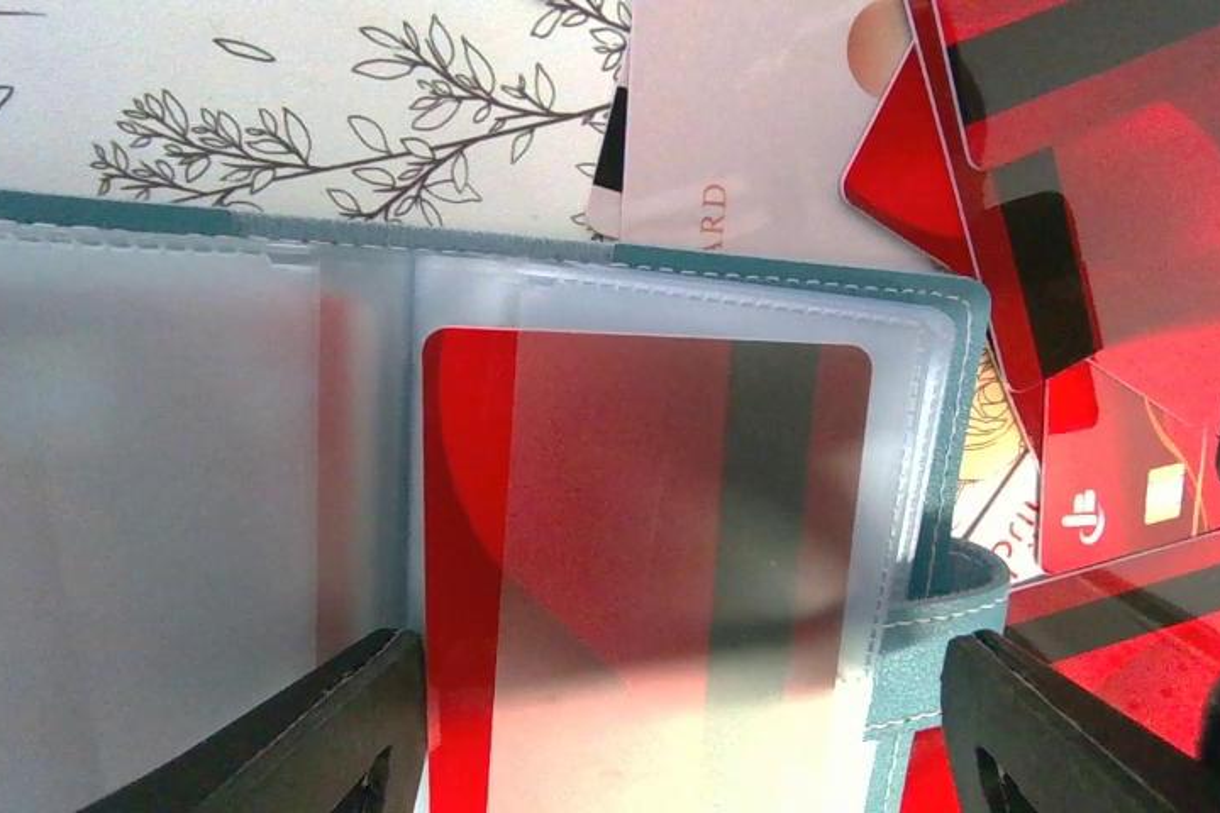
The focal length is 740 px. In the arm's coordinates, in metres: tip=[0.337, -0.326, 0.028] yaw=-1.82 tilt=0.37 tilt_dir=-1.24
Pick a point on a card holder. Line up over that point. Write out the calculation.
Card holder: at (341, 431)
Spot straight below the gripper: (688, 666)
Gap right in the image ~ -0.039 m
Gap up in the image ~ 0.035 m
Image right, in the arm's axes = (cos(yaw), sin(yaw)) = (cos(-1.82), sin(-1.82)) = (-0.247, -0.969)
Image up, in the arm's axes = (-sin(yaw), cos(yaw)) = (0.969, -0.247)
Move = gap right * image right + gap up * image up = -0.039 * (-0.247, -0.969) + 0.035 * (0.969, -0.247) = (0.044, 0.029) m
New position = tip + move = (0.337, -0.326) + (0.044, 0.029) = (0.381, -0.297) m
Distance to move = sqrt(0.044**2 + 0.029**2) = 0.053 m
Lined up already (within 0.02 m)? 0.053 >= 0.02, so no
